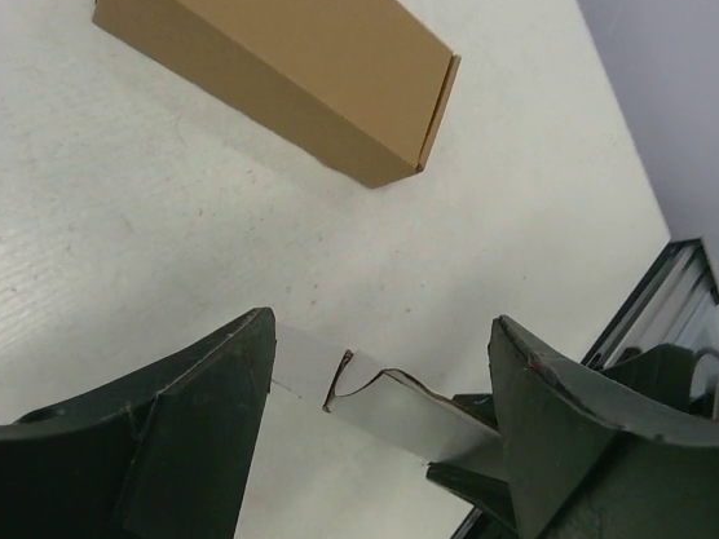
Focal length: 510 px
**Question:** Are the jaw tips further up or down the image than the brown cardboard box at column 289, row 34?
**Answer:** down

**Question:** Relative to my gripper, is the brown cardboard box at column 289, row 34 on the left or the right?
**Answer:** left

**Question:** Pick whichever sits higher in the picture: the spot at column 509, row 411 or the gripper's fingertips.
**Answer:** the gripper's fingertips

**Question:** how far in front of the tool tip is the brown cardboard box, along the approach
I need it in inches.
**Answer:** 6.7 in

